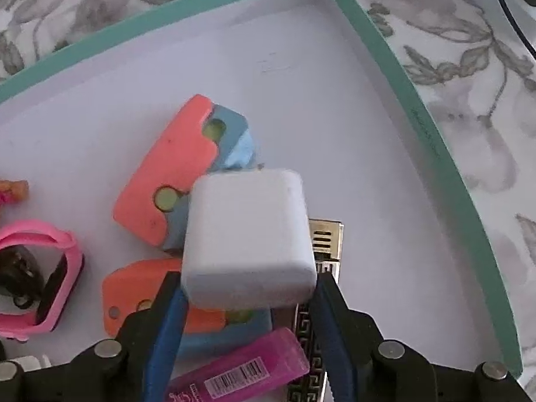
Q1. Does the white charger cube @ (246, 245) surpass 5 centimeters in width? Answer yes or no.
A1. no

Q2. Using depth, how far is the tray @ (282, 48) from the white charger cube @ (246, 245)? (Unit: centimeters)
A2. 12.5

